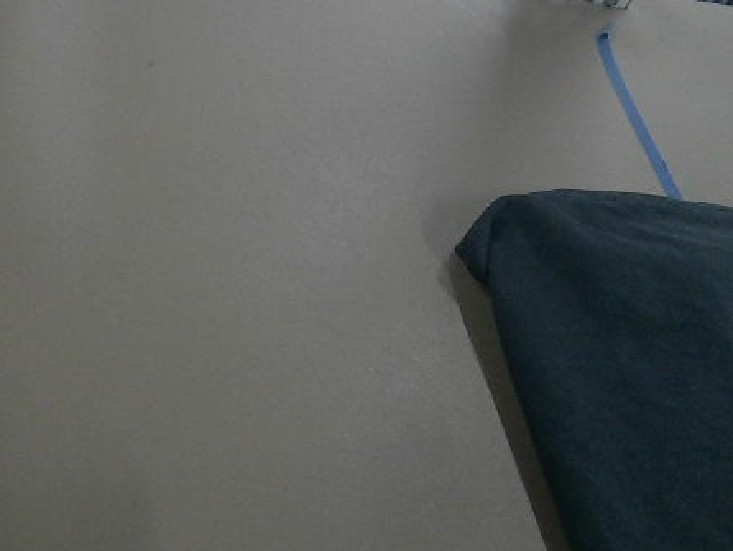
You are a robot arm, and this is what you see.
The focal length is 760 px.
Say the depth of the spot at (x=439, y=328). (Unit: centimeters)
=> About 33 cm from the camera.
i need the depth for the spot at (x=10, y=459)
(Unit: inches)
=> 10 in.
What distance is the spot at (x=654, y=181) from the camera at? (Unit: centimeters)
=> 43 cm or so.
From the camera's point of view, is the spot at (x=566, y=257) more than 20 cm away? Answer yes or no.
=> Yes.
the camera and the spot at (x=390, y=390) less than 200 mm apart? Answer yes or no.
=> No.
